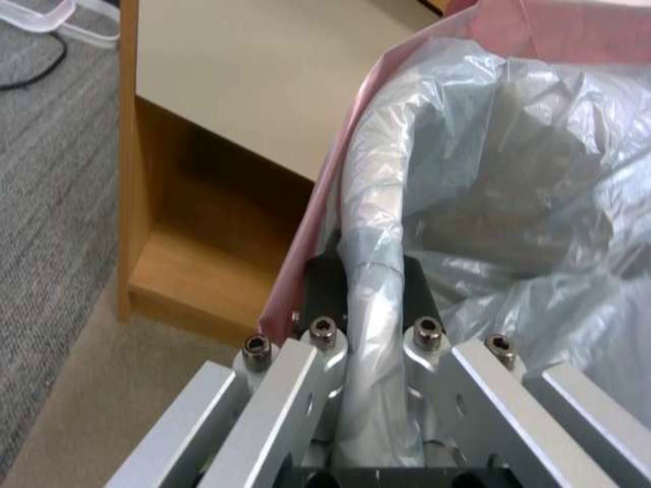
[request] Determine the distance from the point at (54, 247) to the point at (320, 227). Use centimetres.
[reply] The 3D distance between the point at (54, 247) and the point at (320, 227) comes to 51.6 centimetres.
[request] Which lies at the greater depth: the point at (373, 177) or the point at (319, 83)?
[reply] When the point at (373, 177) and the point at (319, 83) are compared by camera distance, the farther is the point at (319, 83).
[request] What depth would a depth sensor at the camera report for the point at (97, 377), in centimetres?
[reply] The distance from the camera to the point at (97, 377) is 40.6 centimetres.
